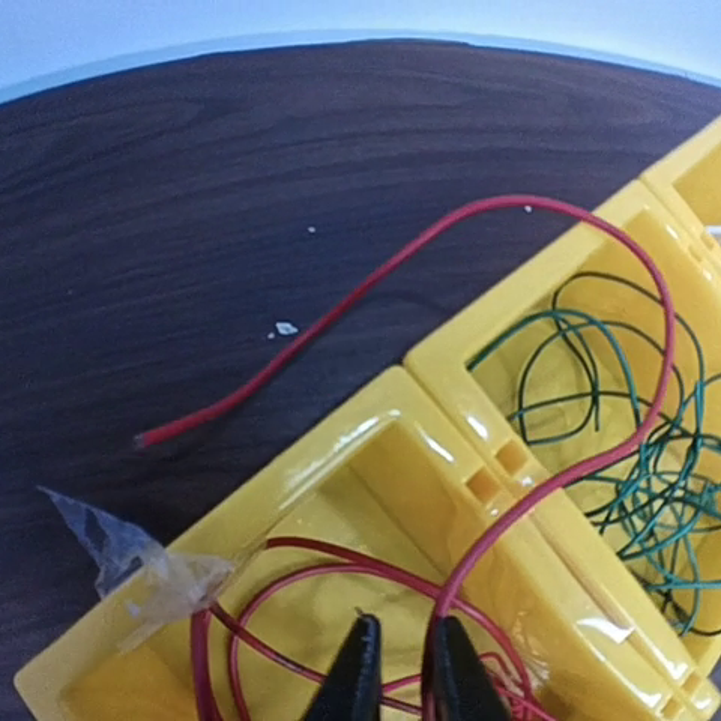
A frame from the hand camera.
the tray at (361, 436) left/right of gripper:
left
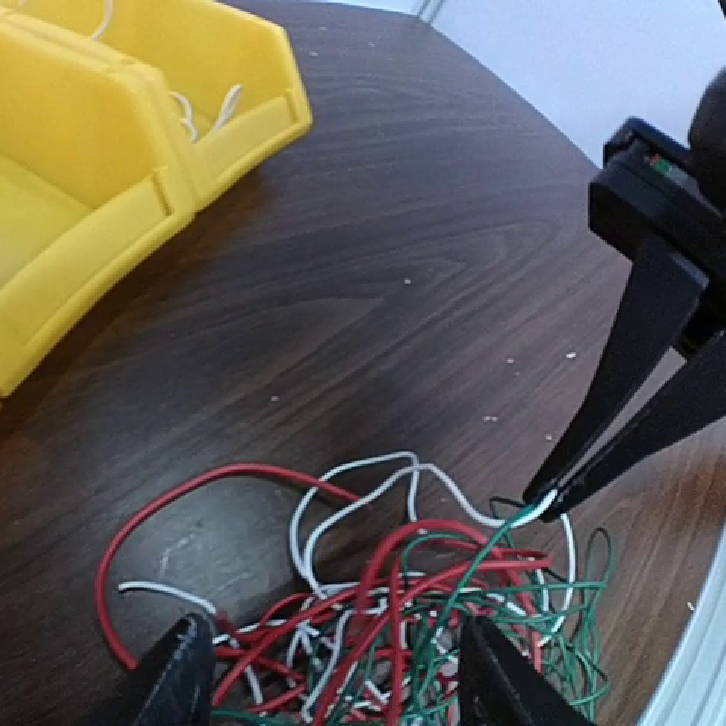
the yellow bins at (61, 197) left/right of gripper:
left
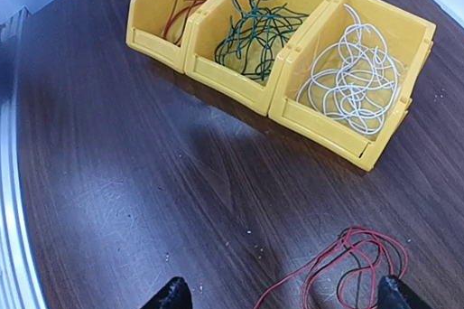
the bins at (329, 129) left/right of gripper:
right
